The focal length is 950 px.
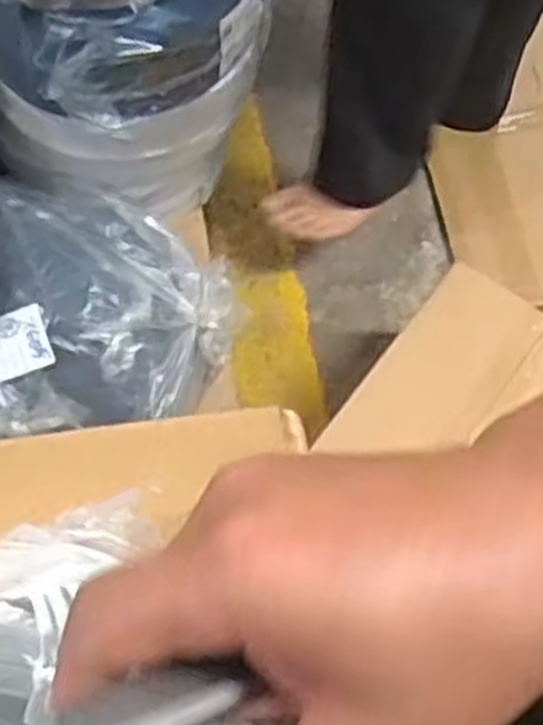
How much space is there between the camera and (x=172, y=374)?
1118mm

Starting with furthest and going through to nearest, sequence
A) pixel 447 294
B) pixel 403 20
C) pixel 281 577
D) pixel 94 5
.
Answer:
pixel 447 294 → pixel 403 20 → pixel 94 5 → pixel 281 577

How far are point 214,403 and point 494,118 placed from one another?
673 mm

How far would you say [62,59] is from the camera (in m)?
0.884

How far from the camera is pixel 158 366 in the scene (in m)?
1.106

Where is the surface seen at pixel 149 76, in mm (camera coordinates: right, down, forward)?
(-124, -290, 940)

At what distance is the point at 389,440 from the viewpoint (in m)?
1.178

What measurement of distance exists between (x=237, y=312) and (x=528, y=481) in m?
0.914

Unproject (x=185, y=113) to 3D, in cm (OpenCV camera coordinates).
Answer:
(-9.6, -27.6, 103.1)

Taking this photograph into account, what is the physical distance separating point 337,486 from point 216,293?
2.974ft

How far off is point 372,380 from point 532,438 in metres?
0.947

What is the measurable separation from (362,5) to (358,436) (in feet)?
1.632

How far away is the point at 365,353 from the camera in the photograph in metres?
1.350

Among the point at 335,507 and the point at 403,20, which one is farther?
the point at 403,20

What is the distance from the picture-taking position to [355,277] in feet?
4.609

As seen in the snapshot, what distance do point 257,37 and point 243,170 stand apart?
0.381 metres

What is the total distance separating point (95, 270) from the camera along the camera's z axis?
3.473 ft

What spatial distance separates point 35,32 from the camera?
2.831 ft

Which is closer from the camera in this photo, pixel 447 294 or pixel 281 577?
pixel 281 577

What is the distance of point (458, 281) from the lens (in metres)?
1.150

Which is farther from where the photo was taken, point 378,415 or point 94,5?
point 378,415

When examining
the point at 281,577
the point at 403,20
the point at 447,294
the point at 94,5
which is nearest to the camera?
the point at 281,577

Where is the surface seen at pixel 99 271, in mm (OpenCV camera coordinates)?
(-197, -104, 1060)
